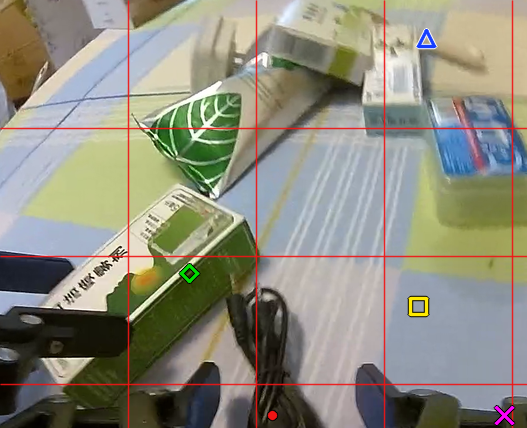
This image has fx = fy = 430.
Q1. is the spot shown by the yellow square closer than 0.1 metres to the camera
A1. no

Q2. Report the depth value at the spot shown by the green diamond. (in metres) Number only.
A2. 0.193

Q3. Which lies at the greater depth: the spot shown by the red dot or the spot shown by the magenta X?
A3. spot shown by the red dot

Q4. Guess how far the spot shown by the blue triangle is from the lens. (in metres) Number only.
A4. 0.340

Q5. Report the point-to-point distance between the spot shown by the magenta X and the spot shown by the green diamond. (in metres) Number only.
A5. 0.146

